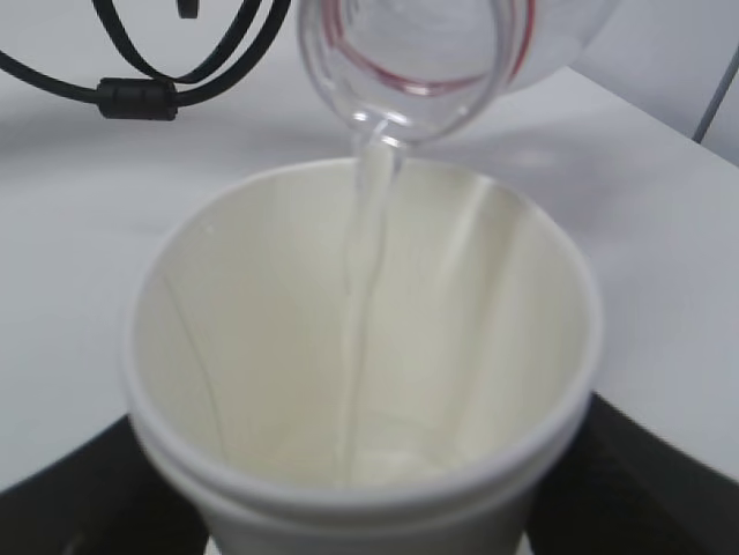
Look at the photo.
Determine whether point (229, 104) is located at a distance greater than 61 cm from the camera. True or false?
false
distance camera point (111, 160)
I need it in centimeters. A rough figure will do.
about 33 cm
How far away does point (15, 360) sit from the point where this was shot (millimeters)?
about 217 mm
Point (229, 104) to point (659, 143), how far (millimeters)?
about 279 mm
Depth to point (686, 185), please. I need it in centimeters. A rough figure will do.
about 32 cm
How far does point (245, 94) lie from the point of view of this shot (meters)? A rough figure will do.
about 0.40 m
